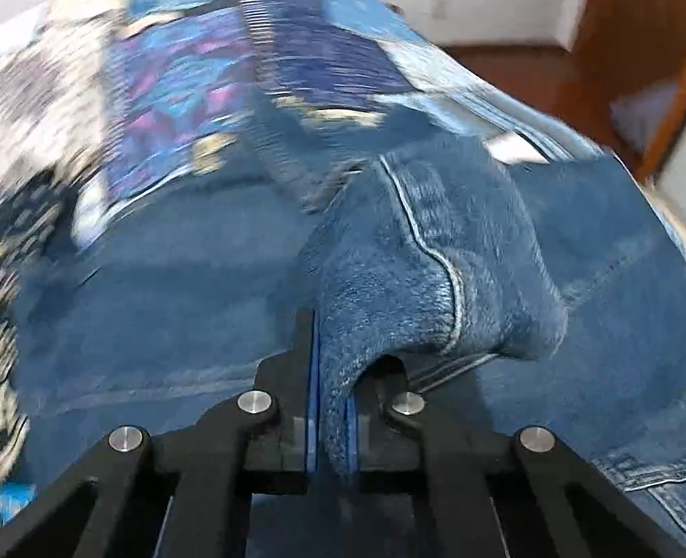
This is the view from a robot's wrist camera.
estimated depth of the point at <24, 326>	0.208 m
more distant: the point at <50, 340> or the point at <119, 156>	the point at <119, 156>
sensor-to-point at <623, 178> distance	0.291 m
